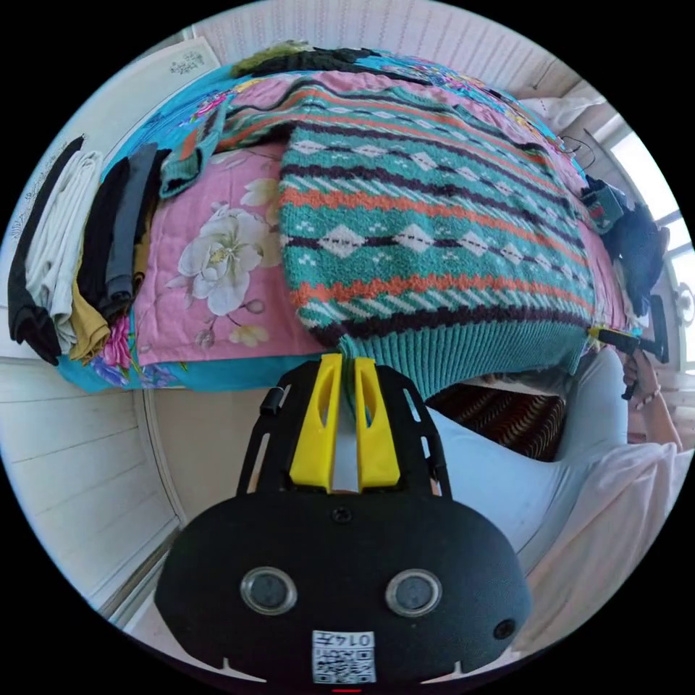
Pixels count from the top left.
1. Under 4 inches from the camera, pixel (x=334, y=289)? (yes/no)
no
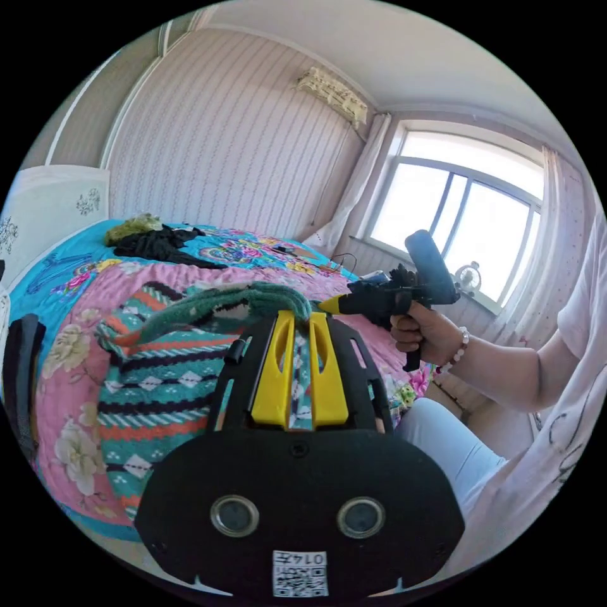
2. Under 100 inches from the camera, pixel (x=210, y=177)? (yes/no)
yes
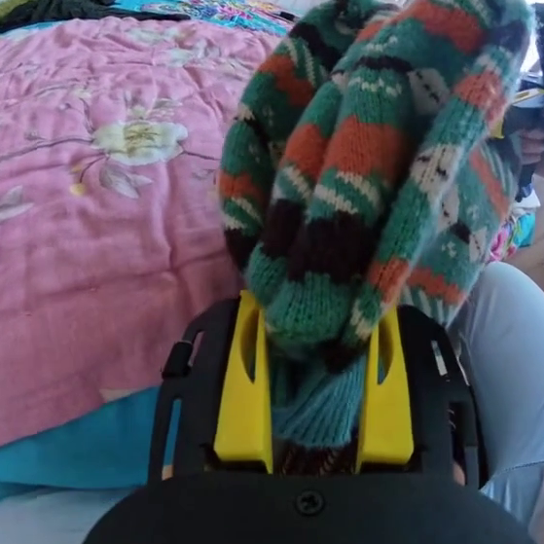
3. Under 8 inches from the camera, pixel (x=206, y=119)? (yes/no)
no
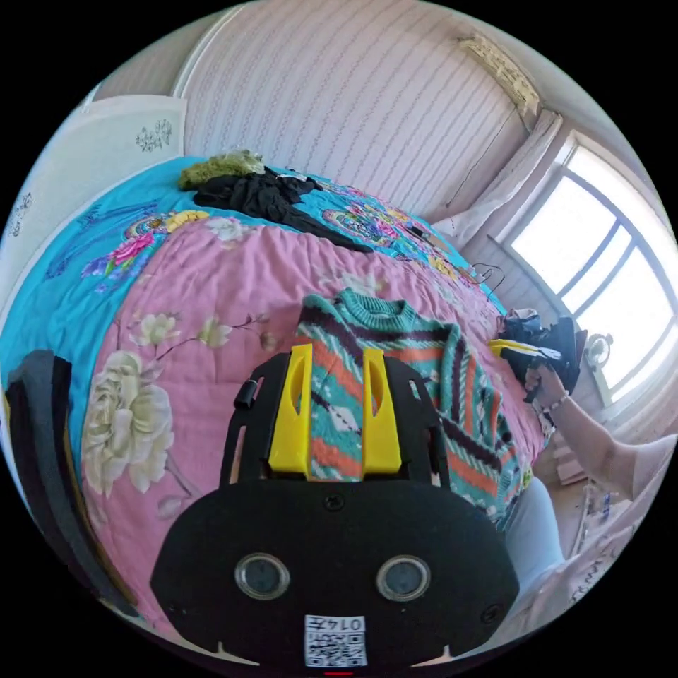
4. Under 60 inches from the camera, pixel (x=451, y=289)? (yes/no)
yes
